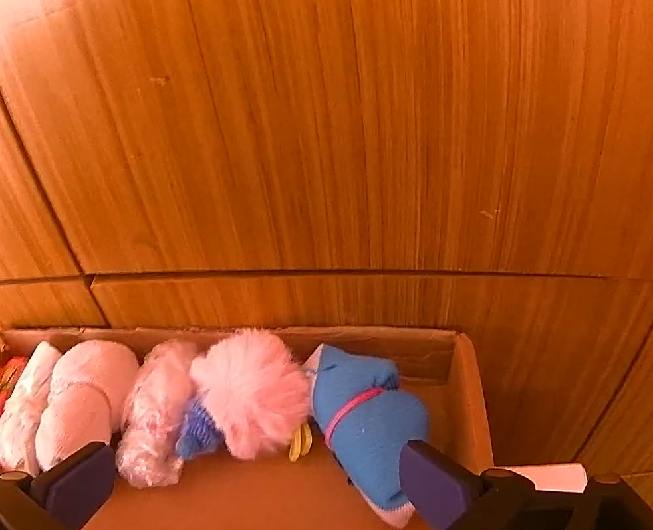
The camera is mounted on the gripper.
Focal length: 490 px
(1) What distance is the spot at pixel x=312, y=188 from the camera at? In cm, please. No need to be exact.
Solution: 21 centimeters
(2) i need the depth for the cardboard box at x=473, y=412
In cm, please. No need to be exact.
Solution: 22 centimeters
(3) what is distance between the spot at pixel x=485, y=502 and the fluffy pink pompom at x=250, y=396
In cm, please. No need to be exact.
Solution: 17 centimeters
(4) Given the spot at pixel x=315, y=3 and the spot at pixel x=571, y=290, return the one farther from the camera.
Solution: the spot at pixel x=571, y=290
